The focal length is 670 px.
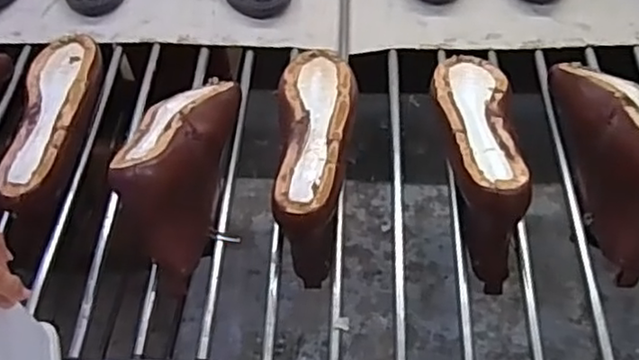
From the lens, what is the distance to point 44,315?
0.638 meters

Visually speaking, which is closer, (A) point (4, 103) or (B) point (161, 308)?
(B) point (161, 308)

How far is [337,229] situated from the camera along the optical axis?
0.655 meters

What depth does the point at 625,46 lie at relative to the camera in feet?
2.613

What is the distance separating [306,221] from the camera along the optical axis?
25.26 inches

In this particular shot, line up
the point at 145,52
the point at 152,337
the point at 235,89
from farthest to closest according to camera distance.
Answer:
the point at 145,52, the point at 235,89, the point at 152,337

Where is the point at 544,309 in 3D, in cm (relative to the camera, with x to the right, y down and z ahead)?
(26.2, 15.0, 78.5)

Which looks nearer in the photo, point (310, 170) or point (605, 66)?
point (310, 170)

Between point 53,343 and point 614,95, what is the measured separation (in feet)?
1.821

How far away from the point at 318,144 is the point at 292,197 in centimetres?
6.3

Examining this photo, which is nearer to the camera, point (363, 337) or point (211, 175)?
point (211, 175)

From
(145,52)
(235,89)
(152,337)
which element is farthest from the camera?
(145,52)

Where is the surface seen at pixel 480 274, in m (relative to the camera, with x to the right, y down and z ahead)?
(0.158, 0.092, 0.661)

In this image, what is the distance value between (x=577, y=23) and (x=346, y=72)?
1.029ft

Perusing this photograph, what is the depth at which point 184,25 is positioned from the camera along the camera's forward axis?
2.859 feet

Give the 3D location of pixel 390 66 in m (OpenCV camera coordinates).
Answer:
(0.084, -0.136, 0.804)

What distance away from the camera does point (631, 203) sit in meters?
0.606

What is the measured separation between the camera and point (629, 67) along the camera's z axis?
77.7cm

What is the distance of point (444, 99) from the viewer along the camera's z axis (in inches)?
26.60

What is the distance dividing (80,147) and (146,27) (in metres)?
0.217

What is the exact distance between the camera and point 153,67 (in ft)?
2.733

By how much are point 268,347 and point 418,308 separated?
0.251 meters

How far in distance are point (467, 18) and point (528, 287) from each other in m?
0.377
